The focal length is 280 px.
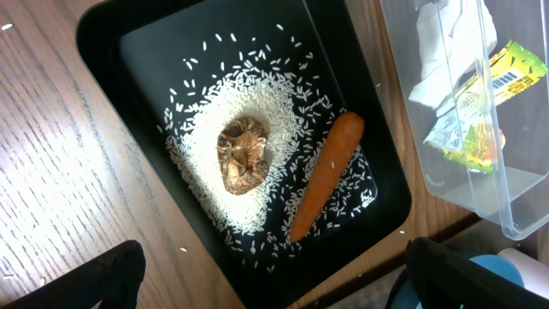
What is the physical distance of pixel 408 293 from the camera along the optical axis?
332 mm

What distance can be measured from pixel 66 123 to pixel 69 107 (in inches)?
0.47

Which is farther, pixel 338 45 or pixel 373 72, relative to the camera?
pixel 373 72

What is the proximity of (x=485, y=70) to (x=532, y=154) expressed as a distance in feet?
0.596

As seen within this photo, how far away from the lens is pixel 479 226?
371 mm

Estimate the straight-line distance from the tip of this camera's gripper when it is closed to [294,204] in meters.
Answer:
0.183

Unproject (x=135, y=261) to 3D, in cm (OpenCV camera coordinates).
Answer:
(-4.6, 3.5, 9.0)

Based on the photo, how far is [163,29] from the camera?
0.214 m

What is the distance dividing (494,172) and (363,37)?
0.168 meters

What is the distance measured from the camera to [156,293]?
253 mm

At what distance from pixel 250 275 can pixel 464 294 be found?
0.234 m

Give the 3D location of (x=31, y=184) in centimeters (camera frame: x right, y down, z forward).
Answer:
(-18.5, 2.2, 20.8)

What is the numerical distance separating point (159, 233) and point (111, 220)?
0.039 m

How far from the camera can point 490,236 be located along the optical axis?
38.4 centimetres

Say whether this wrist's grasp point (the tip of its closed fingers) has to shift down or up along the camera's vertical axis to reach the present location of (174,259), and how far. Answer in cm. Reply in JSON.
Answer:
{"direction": "down", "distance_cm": 6.1}

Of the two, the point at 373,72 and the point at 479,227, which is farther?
the point at 479,227

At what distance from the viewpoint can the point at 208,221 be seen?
0.823ft

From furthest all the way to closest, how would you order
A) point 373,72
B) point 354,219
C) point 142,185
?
point 354,219 → point 373,72 → point 142,185

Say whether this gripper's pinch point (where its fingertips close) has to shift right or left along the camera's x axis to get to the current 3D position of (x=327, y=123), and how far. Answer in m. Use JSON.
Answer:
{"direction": "right", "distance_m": 0.051}

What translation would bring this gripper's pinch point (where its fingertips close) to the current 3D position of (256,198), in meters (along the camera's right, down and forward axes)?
(-0.017, 0.007, 0.166)

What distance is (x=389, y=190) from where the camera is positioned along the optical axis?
0.292 m

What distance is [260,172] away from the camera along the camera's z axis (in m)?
0.234

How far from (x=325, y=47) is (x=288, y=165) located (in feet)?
0.375

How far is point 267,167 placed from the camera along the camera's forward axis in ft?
0.786

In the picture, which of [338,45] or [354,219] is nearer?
[338,45]

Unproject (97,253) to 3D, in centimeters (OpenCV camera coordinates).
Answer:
(-15.0, 8.2, 23.1)

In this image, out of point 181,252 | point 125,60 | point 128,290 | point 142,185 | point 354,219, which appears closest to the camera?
point 128,290
